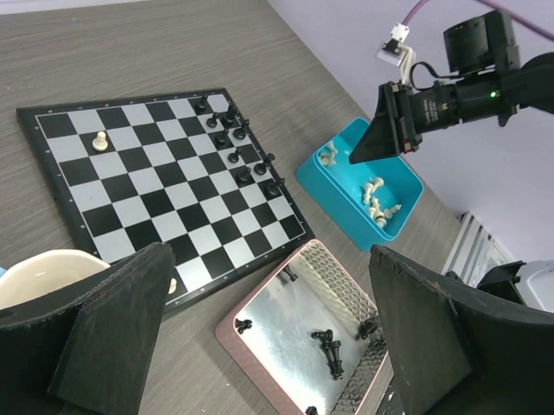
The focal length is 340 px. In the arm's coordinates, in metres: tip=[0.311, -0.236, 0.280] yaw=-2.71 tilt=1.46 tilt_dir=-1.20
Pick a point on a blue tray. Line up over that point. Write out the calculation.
Blue tray: at (335, 186)
Where the gripper would land: (155, 349)
Gap right in the image ~ 0.213 m
Gap up in the image ~ 0.238 m
Image right, in the arm's axes = (cos(yaw), sin(yaw)) = (cos(-2.71), sin(-2.71)) = (-0.908, -0.418)
Image up, in the arm's axes = (-sin(yaw), cos(yaw)) = (0.418, -0.908)
Move = gap right * image right + gap up * image up = 0.213 * (-0.908, -0.418) + 0.238 * (0.418, -0.908) = (-0.094, -0.305) m
New position = tip + move = (0.311, -0.236) + (-0.094, -0.305) = (0.217, -0.541) m
Distance to move = sqrt((-0.094)**2 + (-0.305)**2) = 0.319 m
Already lined up (within 0.02 m)? 0.319 >= 0.02, so no
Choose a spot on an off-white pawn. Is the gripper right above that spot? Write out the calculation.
Off-white pawn: at (99, 143)
Where the gripper would land: (155, 349)
Gap right in the image ~ -0.107 m
Gap up in the image ~ 0.210 m
Image right, in the arm's axes = (cos(yaw), sin(yaw)) = (cos(-2.71), sin(-2.71)) = (-0.908, -0.418)
Image up, in the arm's axes = (-sin(yaw), cos(yaw)) = (0.418, -0.908)
Move = gap right * image right + gap up * image up = -0.107 * (-0.908, -0.418) + 0.210 * (0.418, -0.908) = (0.185, -0.146) m
New position = tip + move = (0.311, -0.236) + (0.185, -0.146) = (0.496, -0.382) m
Distance to move = sqrt(0.185**2 + (-0.146)**2) = 0.236 m
Lined up (within 0.02 m)? 0.236 >= 0.02, so no
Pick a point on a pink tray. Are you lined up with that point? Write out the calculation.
Pink tray: at (278, 354)
Where the gripper would land: (155, 349)
Gap right in the image ~ 0.142 m
Gap up in the image ~ 0.004 m
Image right, in the arm's axes = (cos(yaw), sin(yaw)) = (cos(-2.71), sin(-2.71)) = (-0.908, -0.418)
Image up, in the arm's axes = (-sin(yaw), cos(yaw)) = (0.418, -0.908)
Move = gap right * image right + gap up * image up = 0.142 * (-0.908, -0.418) + 0.004 * (0.418, -0.908) = (-0.127, -0.063) m
New position = tip + move = (0.311, -0.236) + (-0.127, -0.063) = (0.184, -0.299) m
Distance to move = sqrt((-0.127)**2 + (-0.063)**2) = 0.142 m
Lined up (within 0.02 m)? 0.142 >= 0.02, so no
